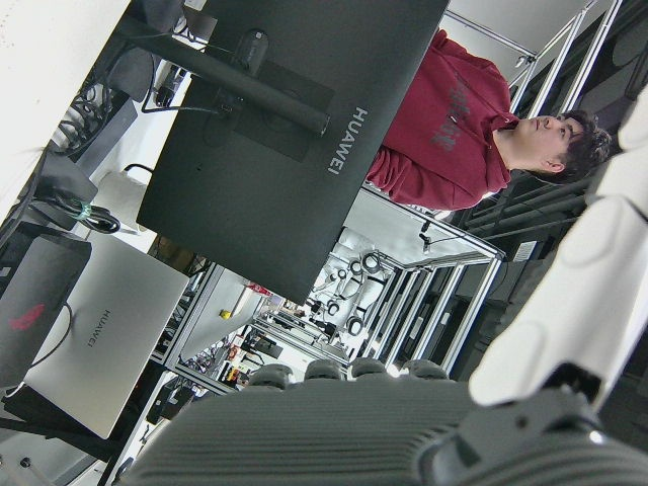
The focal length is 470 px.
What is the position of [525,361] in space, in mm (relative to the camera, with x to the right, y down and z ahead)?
(59, 34, 139)

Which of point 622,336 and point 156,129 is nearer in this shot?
point 622,336

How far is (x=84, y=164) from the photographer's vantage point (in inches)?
28.53

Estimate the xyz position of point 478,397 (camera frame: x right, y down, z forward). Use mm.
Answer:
(47, 47, 145)

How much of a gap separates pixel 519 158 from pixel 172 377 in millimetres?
1811

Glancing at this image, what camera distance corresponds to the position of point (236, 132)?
29.21 inches

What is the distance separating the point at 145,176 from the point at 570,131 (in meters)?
1.175

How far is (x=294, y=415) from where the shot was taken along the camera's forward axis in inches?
6.52

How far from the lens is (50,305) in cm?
75.3

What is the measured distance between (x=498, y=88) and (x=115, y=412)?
136.1 cm

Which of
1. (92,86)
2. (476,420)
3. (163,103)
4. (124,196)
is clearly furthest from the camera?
(163,103)

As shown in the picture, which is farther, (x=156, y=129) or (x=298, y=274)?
(x=156, y=129)

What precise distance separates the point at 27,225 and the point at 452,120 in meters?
1.169

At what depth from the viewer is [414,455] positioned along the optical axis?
12.4cm

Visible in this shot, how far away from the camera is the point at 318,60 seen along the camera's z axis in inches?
28.42

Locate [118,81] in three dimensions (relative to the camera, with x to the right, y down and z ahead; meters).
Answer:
(-0.317, -0.252, 0.719)

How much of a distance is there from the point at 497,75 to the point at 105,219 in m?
1.248

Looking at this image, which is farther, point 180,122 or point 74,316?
point 74,316

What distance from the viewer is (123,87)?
73.3 centimetres

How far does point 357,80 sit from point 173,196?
0.347 m

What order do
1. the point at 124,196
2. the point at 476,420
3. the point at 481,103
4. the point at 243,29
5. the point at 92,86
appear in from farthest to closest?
1. the point at 481,103
2. the point at 124,196
3. the point at 243,29
4. the point at 92,86
5. the point at 476,420

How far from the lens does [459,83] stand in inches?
55.13

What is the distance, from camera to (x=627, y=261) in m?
0.165
